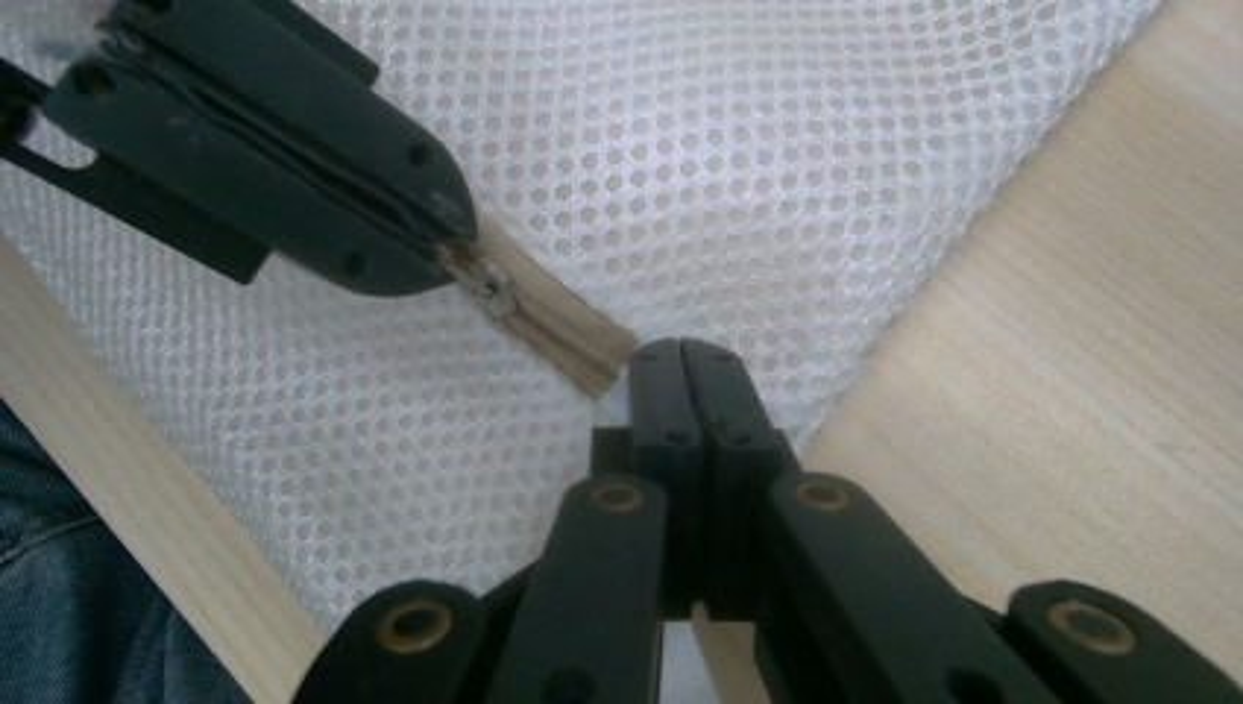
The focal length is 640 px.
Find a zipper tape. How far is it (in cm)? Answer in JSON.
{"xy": [567, 324], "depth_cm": 11.0}
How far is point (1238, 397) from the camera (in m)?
0.101
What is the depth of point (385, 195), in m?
0.074
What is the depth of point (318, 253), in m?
0.071
